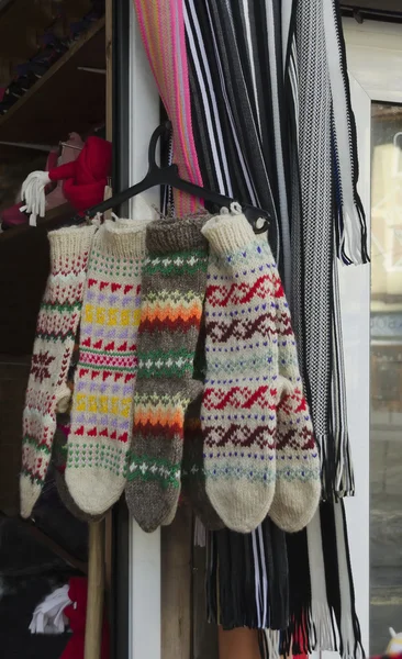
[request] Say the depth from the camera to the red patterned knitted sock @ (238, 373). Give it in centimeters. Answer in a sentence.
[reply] From where the picture was taken, the red patterned knitted sock @ (238, 373) is about 182.8 cm away.
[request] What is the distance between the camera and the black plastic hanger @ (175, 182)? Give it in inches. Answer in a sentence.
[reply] The camera sees the black plastic hanger @ (175, 182) at a depth of 79.2 in.
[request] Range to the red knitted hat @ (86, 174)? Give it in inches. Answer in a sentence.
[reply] Along the camera's viewing axis, the red knitted hat @ (86, 174) is 87.2 in out.
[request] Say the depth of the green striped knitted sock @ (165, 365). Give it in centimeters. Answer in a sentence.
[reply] The z-distance from the camera to the green striped knitted sock @ (165, 365) is 187.8 cm.
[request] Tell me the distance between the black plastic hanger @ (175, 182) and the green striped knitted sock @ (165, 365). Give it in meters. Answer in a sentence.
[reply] The distance separating the black plastic hanger @ (175, 182) and the green striped knitted sock @ (165, 365) is roughly 0.346 m.
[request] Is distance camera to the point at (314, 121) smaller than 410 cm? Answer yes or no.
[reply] Yes.
